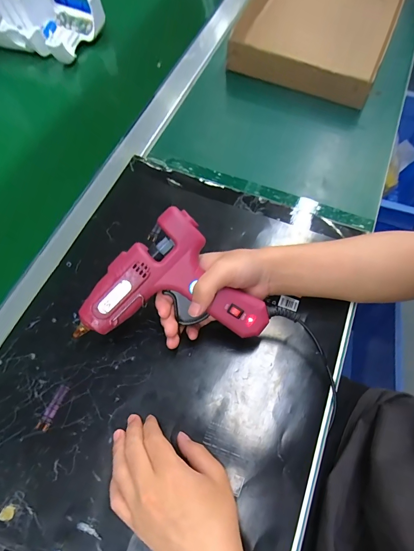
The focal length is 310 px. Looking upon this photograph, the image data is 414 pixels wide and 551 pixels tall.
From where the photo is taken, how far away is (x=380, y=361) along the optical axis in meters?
0.90

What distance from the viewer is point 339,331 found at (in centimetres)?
35.5

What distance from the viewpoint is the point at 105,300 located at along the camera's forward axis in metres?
0.31

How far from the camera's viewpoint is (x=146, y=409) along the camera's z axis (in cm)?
31.1

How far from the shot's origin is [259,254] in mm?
328

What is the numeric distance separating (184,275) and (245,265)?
5.9cm

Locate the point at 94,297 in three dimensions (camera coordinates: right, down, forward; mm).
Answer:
(-108, 26, 313)

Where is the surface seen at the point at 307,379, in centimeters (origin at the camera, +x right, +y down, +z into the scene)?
(11.3, 11.8, 32.5)

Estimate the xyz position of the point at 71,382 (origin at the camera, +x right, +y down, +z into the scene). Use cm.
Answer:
(-14.4, 11.7, 32.8)

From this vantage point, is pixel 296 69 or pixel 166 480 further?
pixel 296 69

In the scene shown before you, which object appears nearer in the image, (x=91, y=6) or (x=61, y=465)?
(x=61, y=465)

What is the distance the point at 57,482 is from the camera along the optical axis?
27.5cm

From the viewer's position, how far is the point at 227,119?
22.61 inches

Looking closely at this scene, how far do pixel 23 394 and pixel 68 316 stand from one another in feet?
0.31

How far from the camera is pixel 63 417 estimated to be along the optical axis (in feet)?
1.01

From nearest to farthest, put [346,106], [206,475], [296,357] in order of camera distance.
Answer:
[206,475] < [296,357] < [346,106]

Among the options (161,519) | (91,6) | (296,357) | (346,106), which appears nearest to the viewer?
(161,519)

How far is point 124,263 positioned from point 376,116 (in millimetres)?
490

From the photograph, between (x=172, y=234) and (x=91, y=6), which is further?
(x=91, y=6)

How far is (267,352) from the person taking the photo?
34.2 cm

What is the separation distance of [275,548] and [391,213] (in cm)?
68.4

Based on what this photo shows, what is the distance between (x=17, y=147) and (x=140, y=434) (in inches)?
41.60

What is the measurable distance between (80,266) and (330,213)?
1.133 ft
